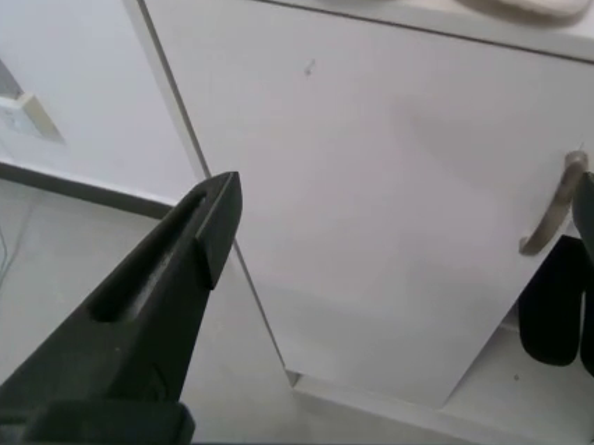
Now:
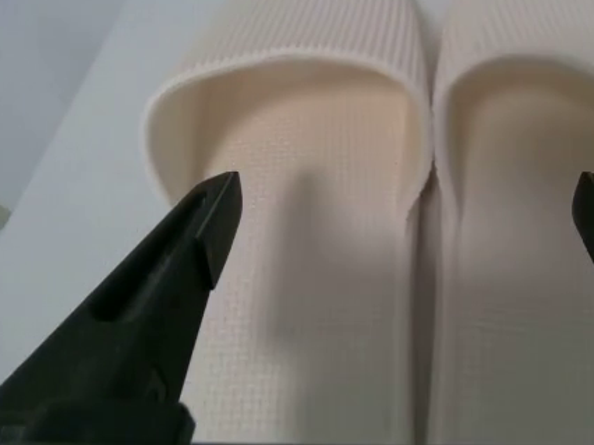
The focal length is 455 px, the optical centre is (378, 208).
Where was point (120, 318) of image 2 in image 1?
on the gripper
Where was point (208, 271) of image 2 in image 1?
on the gripper
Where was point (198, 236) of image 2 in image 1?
on the gripper
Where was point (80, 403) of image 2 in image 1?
on the gripper
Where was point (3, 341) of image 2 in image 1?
out of view
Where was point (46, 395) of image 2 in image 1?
on the gripper
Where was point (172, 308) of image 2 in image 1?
on the gripper
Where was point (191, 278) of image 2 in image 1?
on the gripper
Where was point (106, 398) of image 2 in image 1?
on the gripper
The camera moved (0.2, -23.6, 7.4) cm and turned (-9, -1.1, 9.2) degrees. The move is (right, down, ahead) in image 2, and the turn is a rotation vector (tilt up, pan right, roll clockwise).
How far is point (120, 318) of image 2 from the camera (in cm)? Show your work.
In image 1: it moves with the camera, so can't triangulate
Depth ~ 7.9 cm
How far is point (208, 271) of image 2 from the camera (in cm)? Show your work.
In image 1: it moves with the camera, so can't triangulate
Depth ~ 10.2 cm
